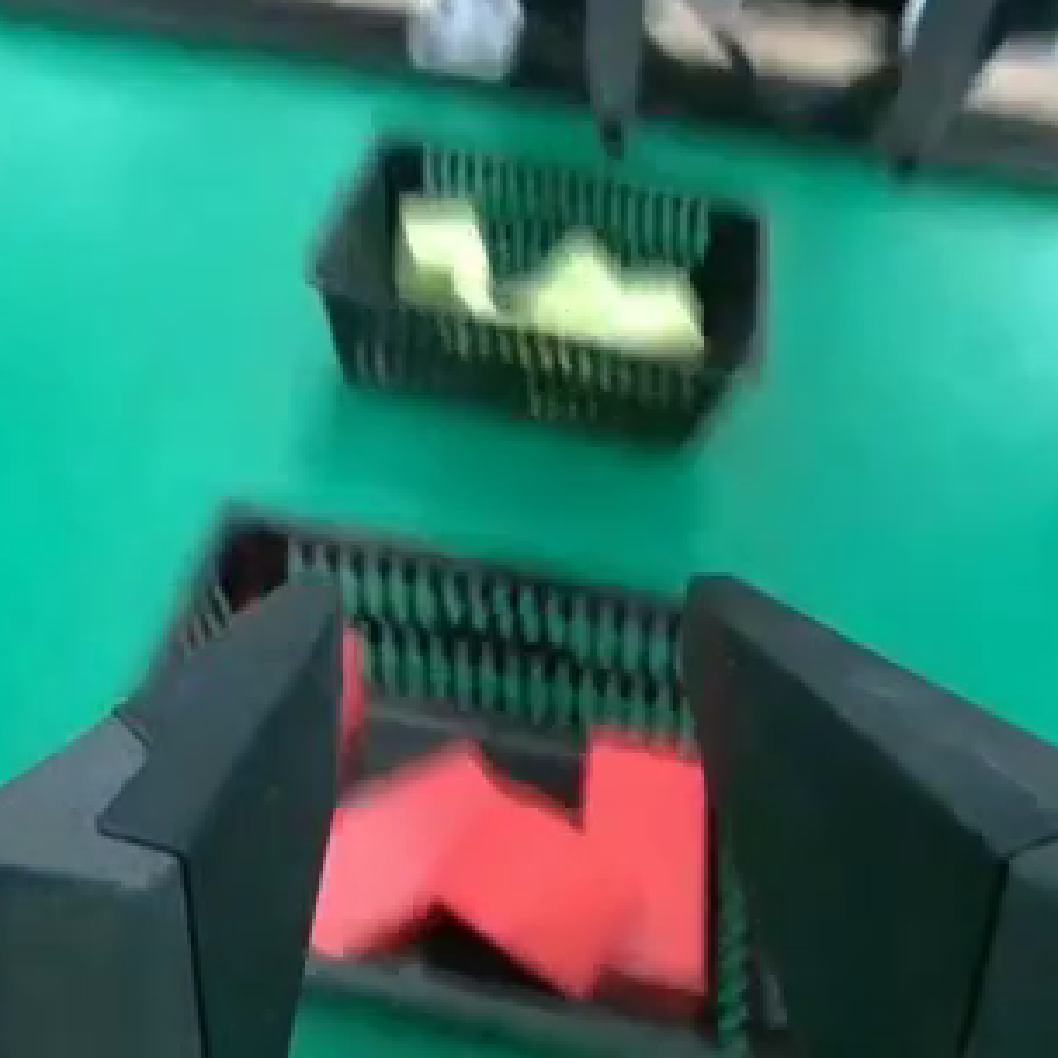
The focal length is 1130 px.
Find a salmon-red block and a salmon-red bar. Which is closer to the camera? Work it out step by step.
Salmon-red block: at (532, 886), depth: about 26.7 cm
Salmon-red bar: at (643, 782), depth: about 29.7 cm
Comparison: 26.7 < 29.7
Closer: salmon-red block
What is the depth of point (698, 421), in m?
0.40
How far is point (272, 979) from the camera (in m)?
0.08
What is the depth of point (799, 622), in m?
0.09
